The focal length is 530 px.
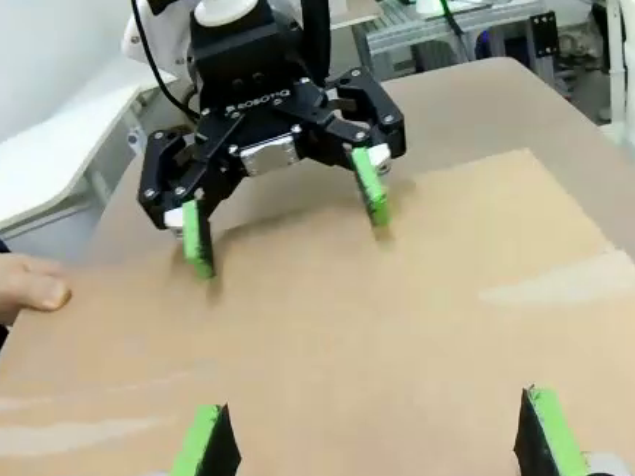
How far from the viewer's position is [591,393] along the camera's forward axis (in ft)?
0.55

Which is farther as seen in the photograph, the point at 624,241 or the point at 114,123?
the point at 114,123

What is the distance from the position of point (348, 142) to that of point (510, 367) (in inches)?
5.86

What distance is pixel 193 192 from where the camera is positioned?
0.919ft

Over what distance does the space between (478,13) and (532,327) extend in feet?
5.10

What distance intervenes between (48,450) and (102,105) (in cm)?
107.6

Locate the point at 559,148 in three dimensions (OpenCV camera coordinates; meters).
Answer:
(0.241, -0.091, 0.486)

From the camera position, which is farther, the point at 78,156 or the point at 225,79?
the point at 78,156

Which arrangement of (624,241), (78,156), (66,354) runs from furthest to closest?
(78,156), (624,241), (66,354)

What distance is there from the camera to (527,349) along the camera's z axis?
19.3cm

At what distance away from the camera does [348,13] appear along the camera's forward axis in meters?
1.60

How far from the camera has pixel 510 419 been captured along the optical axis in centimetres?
17.1

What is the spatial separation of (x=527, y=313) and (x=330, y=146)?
14.4cm

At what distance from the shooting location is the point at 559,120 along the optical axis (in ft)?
1.74

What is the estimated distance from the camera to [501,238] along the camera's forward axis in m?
0.25

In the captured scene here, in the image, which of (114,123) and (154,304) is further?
(114,123)

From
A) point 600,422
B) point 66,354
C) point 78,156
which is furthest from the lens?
point 78,156

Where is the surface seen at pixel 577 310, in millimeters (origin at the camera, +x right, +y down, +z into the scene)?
(108, 30, 200)

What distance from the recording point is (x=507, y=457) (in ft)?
0.52

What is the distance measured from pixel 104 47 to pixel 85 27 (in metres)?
0.17

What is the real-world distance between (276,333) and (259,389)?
0.03 meters

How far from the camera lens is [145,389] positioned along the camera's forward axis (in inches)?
9.09

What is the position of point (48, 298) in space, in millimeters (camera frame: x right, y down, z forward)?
(-172, 38, 308)
